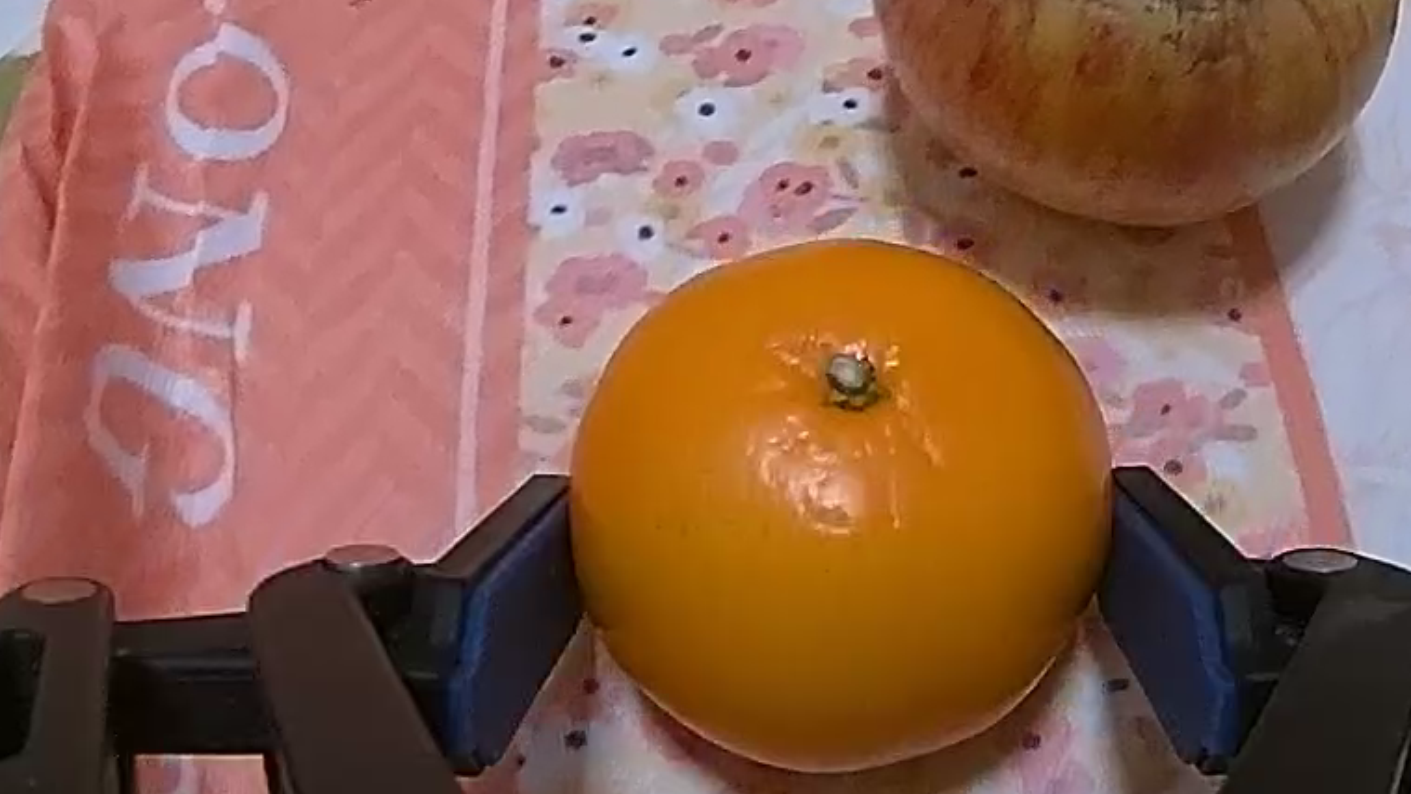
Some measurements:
Operator: Suppose the arm on whichever side of the frame is closer handles the cloth located at (x=294, y=307). Is that the left-side arm?
Robot: yes
Operator: Using clock directions with 12 straight ahead, is the cloth located at (x=294, y=307) nearer 9 o'clock or 3 o'clock for someone behind the camera facing the same way?
Robot: 9 o'clock
